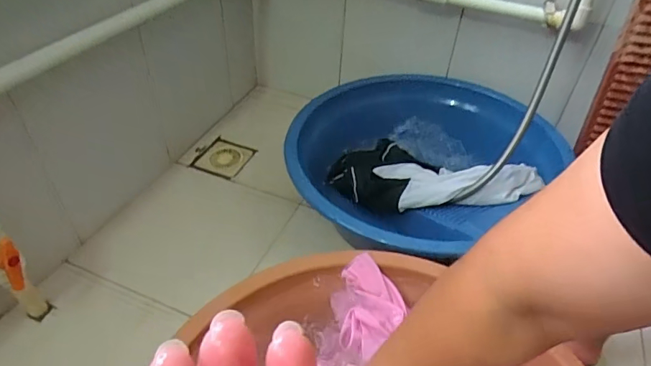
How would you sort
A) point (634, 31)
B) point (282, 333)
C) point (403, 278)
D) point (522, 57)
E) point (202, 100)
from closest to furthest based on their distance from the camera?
1. point (282, 333)
2. point (403, 278)
3. point (634, 31)
4. point (522, 57)
5. point (202, 100)

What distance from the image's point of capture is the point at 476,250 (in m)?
0.319

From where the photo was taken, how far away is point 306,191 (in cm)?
71.7

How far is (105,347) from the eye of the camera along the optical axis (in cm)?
67.5

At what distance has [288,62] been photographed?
1393mm

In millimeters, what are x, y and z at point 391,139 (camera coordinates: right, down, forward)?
(146, -96, 995)

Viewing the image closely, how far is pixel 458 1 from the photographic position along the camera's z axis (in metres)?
0.838

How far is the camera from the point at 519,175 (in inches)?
29.04

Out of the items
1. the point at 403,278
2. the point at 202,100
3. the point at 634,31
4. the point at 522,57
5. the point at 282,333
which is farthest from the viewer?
the point at 202,100

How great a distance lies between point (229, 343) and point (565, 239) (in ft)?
0.703

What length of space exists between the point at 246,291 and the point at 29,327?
0.373m

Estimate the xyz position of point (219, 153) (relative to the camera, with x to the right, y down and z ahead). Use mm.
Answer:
(-242, -66, 1025)

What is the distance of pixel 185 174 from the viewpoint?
3.195ft

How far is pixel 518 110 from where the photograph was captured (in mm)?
911

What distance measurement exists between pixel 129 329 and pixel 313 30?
2.954 ft

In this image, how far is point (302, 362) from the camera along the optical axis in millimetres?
128

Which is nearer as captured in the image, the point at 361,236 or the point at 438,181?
the point at 361,236

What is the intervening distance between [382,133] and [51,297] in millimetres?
689

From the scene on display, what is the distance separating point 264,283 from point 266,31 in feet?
2.874

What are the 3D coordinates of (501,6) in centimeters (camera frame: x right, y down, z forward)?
(33.5, -33.6, 85.2)

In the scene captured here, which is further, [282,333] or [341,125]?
[341,125]

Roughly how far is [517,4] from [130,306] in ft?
2.854

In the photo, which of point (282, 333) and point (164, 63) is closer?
point (282, 333)
